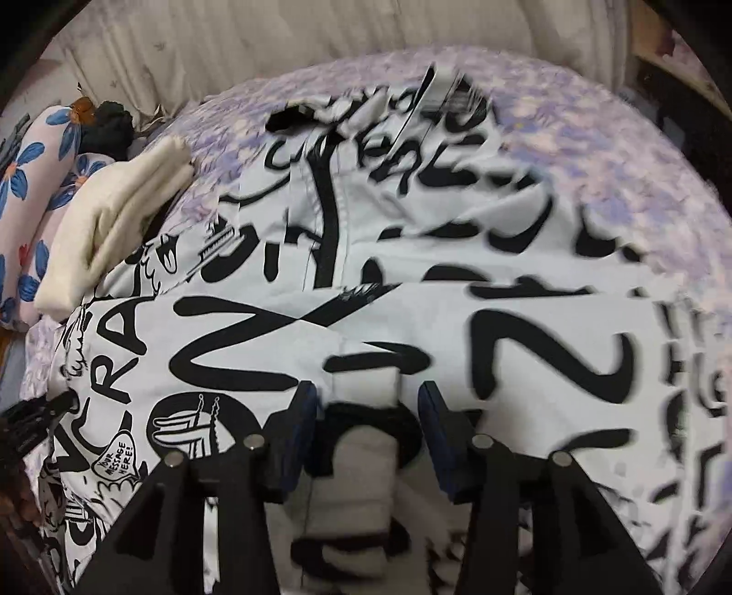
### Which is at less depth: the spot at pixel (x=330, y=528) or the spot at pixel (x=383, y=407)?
The spot at pixel (x=330, y=528)

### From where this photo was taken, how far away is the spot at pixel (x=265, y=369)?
132mm

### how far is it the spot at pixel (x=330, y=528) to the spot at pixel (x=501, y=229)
188mm

